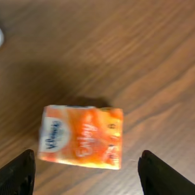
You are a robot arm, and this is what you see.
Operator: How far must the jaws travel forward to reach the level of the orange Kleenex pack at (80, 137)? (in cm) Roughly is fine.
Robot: 5 centimeters
